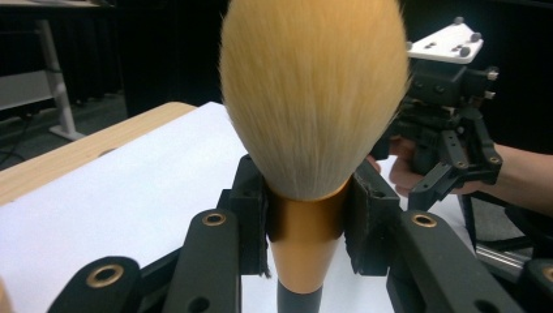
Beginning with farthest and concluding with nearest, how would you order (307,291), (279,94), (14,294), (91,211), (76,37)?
(76,37), (91,211), (14,294), (307,291), (279,94)

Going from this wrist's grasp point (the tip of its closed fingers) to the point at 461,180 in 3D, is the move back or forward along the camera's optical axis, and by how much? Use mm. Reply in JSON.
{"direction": "forward", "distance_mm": 91}

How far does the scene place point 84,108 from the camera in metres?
2.016

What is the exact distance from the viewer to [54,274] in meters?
0.245

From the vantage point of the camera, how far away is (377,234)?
0.253 ft

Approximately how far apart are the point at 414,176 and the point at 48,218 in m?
0.382

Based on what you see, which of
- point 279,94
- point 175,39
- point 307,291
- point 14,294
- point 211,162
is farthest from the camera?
point 175,39

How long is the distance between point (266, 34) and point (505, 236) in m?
1.639

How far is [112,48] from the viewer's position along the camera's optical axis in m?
2.141

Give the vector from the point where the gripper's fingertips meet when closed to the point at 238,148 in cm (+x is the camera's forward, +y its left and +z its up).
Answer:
(36.4, 7.5, 2.2)

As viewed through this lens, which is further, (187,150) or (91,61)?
(91,61)

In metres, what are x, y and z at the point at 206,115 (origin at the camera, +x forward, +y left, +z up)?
(0.568, 0.140, 0.083)

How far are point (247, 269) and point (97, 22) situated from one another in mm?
2463

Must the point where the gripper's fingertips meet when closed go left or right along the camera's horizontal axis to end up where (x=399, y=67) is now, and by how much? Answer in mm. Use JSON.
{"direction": "right", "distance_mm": 19}

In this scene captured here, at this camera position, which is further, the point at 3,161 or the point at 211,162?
the point at 3,161

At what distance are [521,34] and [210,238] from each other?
111.0 centimetres

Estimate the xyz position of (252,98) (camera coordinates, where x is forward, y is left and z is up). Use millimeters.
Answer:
(65, 6, 13)

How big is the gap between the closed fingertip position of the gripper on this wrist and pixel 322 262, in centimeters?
3.4

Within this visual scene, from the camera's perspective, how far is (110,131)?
0.510 m

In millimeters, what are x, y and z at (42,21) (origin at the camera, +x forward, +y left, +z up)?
(1346, 1121, 648)

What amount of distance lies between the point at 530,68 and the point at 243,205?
1123 mm

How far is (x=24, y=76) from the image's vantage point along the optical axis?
1416mm

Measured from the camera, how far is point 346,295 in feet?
0.889

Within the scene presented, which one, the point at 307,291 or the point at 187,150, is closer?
the point at 307,291

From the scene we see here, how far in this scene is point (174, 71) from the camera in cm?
141.5

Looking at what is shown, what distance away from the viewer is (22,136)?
161.8cm

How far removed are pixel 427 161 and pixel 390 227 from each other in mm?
226
